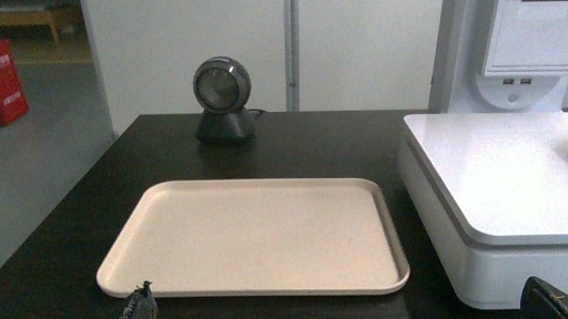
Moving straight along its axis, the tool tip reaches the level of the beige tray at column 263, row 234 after 342 mm.
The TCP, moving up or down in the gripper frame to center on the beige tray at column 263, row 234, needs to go 212 mm down.
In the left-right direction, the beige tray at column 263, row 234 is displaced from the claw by 43 mm left.
